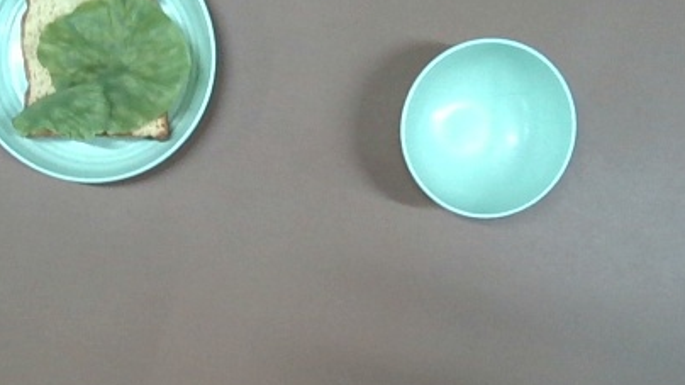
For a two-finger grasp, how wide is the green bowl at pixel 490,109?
My estimate is 13.3 cm.

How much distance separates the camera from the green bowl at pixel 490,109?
The camera is 54.0 cm from the green bowl at pixel 490,109.

